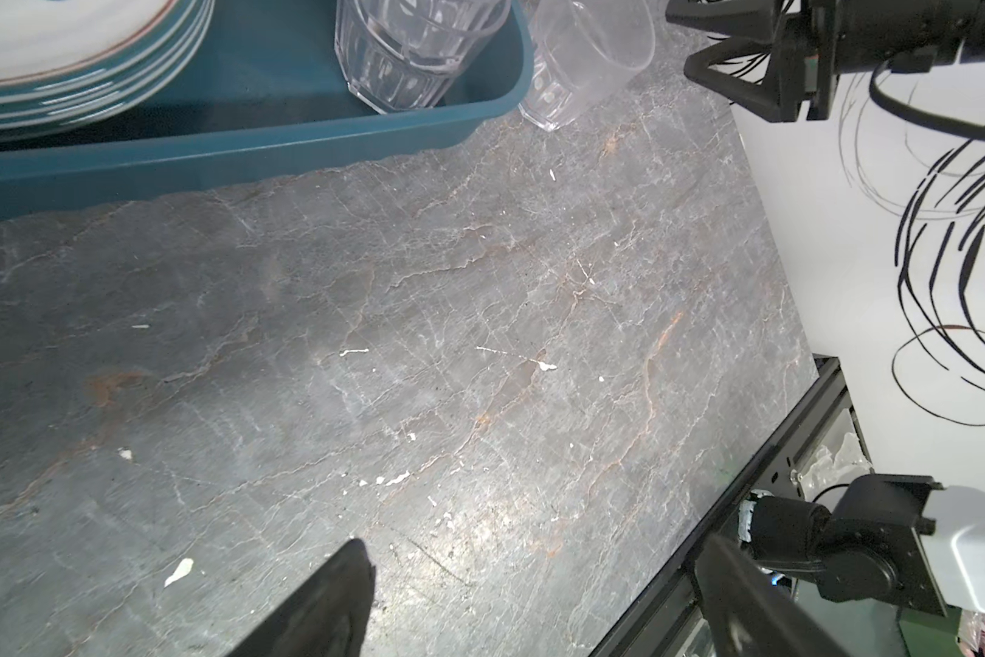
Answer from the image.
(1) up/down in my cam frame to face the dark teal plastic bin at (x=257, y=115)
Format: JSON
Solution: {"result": "up"}
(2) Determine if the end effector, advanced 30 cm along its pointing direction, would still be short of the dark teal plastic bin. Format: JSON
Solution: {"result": false}
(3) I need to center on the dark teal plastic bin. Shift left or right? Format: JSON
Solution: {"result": "left"}
